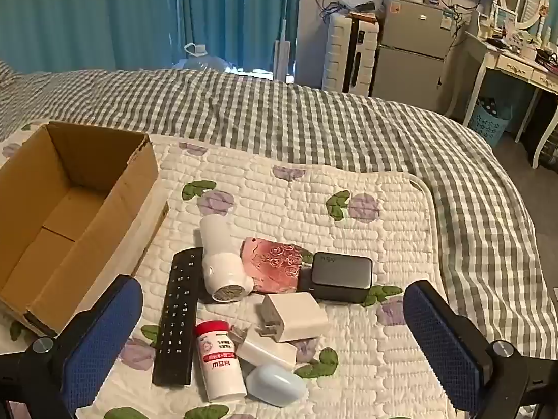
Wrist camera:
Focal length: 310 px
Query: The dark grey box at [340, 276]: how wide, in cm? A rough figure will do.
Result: around 7 centimeters
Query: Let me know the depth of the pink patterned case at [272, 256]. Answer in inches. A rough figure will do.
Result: around 14 inches
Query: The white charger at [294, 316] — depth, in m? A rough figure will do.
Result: around 0.28 meters
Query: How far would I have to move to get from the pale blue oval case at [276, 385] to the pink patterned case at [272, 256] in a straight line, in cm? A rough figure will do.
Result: around 15 centimeters
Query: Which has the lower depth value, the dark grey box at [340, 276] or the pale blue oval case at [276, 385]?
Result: the pale blue oval case
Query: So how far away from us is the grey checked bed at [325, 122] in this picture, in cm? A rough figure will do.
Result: around 52 centimeters
